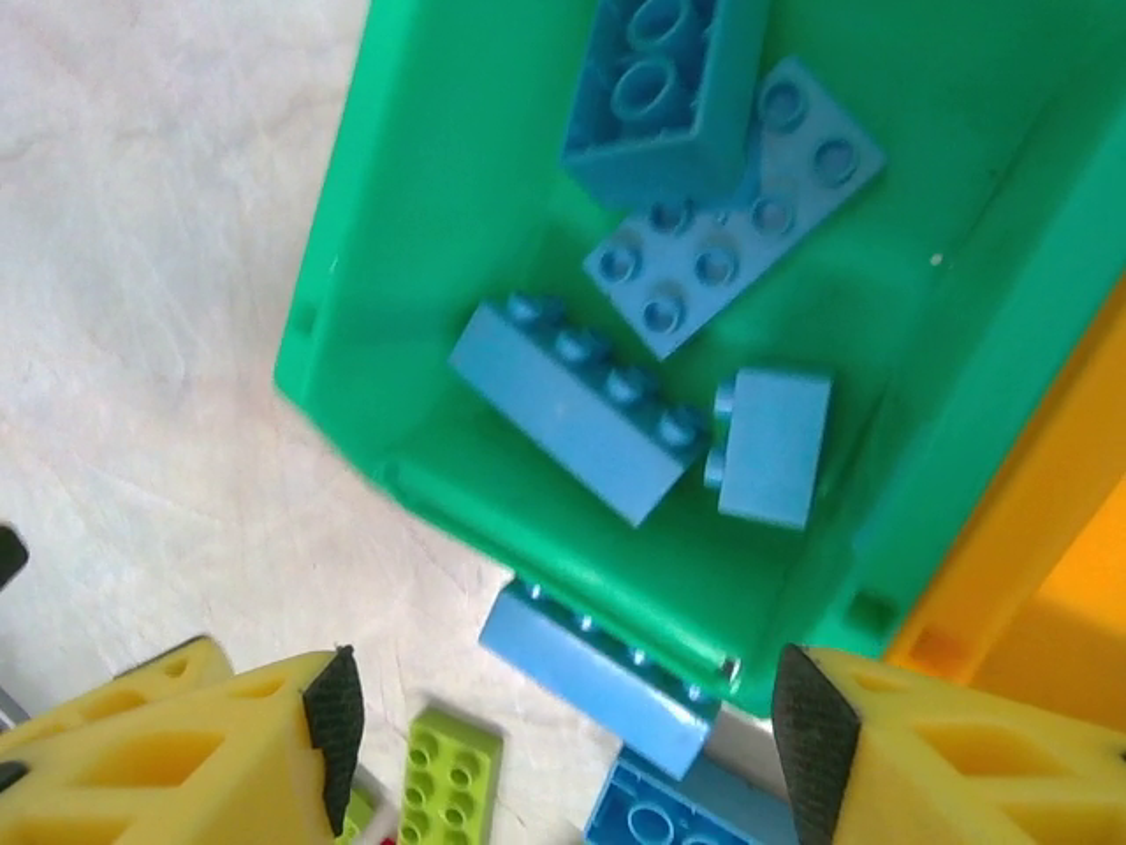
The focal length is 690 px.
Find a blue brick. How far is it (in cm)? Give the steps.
Position in the image: (592, 412)
Opposite edges: (477, 311), (677, 478)
Span in the image = √((677 − 477)² + (478 − 311)²) = 261 px
Actual span ≈ 6.2 cm
Depth = focal length × actual span / span in the image = 690 × 6.2 / 261 = 16.4 cm
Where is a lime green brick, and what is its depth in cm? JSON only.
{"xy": [451, 756], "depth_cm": 22.9}
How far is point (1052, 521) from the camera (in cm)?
8.9
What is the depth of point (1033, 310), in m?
0.087
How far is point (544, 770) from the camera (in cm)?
22.7
